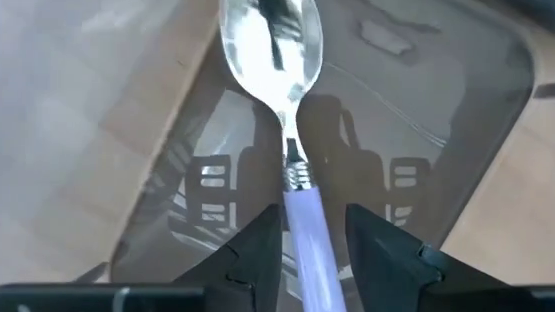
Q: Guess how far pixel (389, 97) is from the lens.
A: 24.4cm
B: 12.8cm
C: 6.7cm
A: B
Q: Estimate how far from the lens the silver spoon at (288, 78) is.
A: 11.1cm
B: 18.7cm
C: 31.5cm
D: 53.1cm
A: A
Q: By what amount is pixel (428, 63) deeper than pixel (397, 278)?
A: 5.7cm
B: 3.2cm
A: A
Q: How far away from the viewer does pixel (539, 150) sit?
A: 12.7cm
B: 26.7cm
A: A
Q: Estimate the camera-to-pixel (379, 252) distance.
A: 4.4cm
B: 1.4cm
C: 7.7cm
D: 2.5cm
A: C
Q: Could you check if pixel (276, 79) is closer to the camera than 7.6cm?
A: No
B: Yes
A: A
